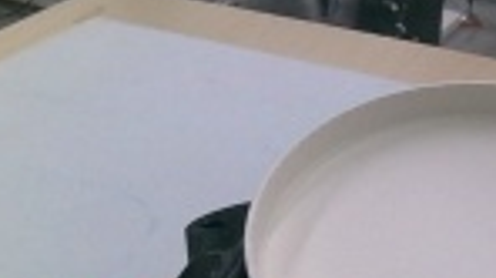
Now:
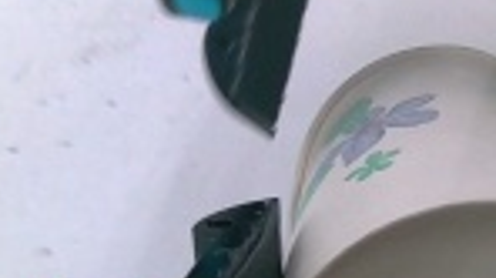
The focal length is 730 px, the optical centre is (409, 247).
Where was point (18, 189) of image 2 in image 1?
out of view
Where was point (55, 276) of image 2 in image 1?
out of view
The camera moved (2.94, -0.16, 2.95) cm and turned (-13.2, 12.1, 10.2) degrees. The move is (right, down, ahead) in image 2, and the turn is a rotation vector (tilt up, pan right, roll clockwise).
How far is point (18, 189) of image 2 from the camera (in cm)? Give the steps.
Match in image 1: out of view, so can't triangulate
Estimated depth ≈ 26.6 cm
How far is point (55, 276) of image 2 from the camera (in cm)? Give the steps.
Match in image 1: out of view, so can't triangulate
Estimated depth ≈ 24.3 cm
